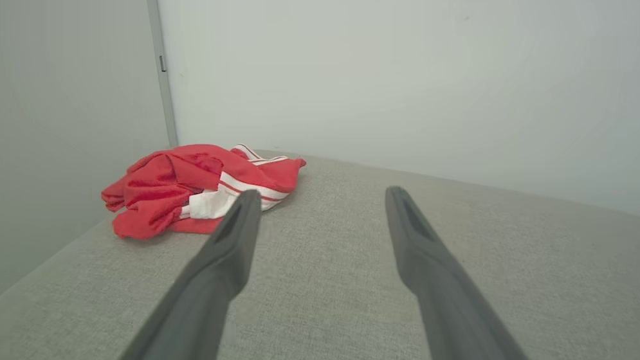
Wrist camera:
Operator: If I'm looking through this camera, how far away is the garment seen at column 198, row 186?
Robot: It's about 14.5 in away.
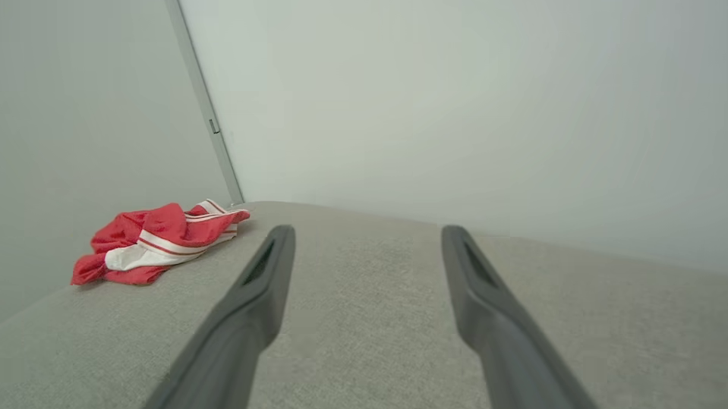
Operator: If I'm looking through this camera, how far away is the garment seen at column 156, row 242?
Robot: It's about 17.9 in away.
